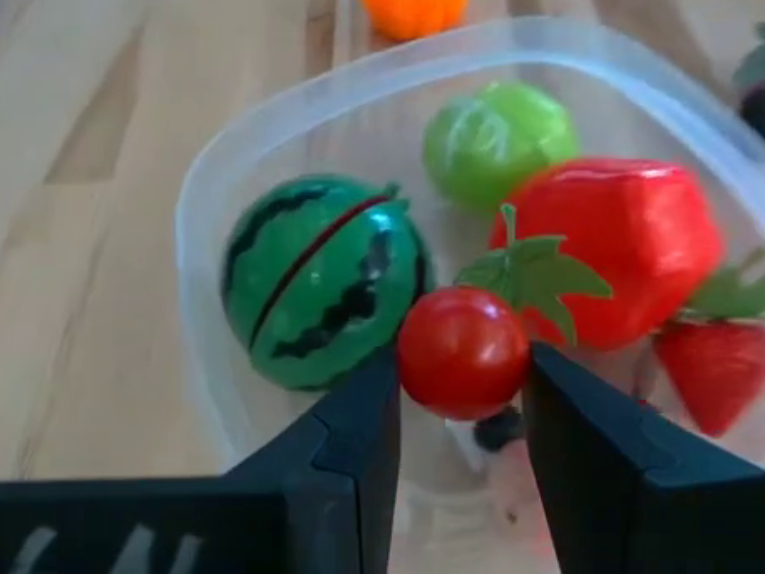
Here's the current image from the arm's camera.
- What's the straight-line gap from fingertip to the small red tomato at <462, 348>, in centimeters? Leave out the unit.
= 1.8
